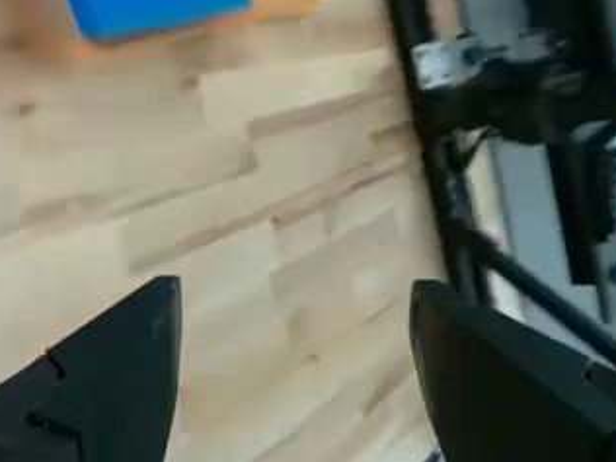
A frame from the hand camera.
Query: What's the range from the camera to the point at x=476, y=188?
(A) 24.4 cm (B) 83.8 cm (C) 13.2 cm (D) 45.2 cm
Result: B
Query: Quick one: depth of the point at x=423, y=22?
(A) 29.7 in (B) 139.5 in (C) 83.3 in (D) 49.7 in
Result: A
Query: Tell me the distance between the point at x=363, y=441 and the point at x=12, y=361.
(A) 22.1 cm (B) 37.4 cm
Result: B
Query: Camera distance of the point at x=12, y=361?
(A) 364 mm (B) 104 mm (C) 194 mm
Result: A
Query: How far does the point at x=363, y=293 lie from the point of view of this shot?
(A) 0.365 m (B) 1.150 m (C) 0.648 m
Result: C
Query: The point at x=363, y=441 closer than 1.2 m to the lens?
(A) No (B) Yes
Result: B
